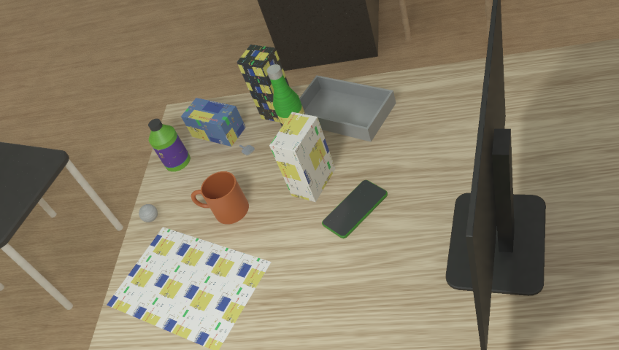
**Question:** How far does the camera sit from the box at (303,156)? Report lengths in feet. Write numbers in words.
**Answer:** four feet

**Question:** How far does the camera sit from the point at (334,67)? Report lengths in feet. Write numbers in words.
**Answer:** ten feet

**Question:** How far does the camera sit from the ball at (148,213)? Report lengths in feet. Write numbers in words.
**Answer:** five feet

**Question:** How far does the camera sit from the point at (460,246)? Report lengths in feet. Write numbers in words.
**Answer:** four feet

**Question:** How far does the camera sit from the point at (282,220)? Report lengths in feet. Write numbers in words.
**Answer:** five feet

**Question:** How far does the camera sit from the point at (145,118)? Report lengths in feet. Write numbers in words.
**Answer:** ten feet

